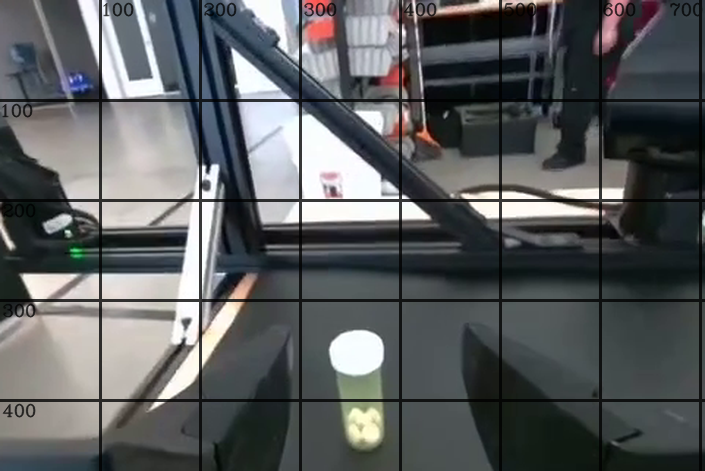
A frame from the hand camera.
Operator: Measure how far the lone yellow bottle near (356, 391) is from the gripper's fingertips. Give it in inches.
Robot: 5.4 inches
